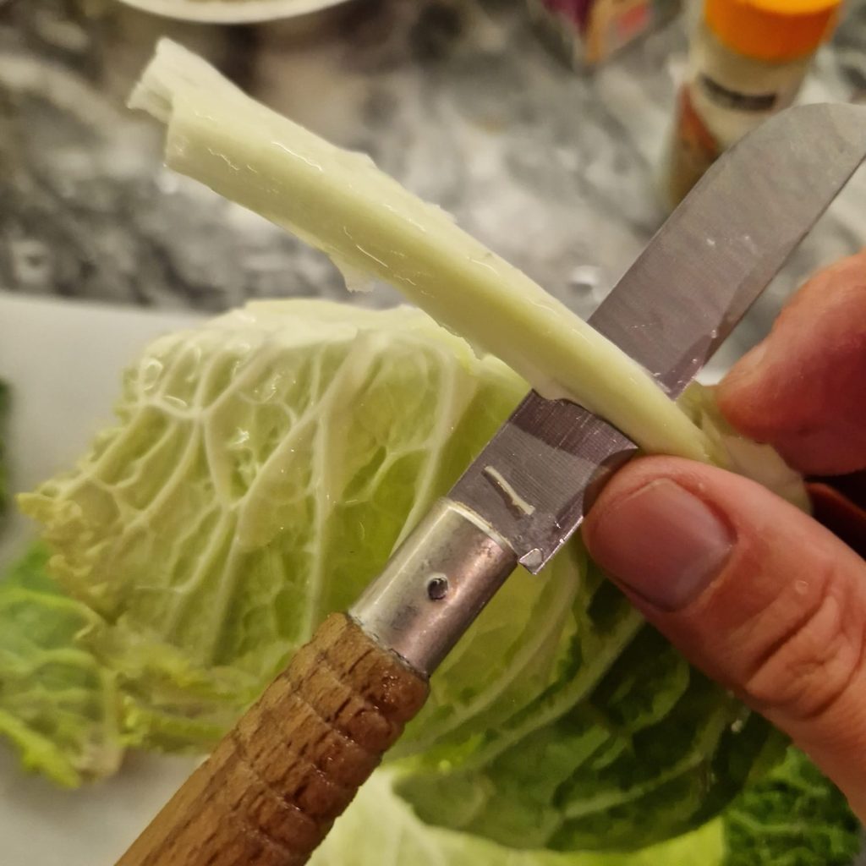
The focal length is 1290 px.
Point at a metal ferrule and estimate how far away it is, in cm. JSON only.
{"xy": [435, 585], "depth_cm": 16.8}
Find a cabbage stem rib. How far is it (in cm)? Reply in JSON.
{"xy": [398, 243], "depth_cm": 17.7}
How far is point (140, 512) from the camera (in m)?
0.21
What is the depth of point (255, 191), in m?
0.18
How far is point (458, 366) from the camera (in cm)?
20.1
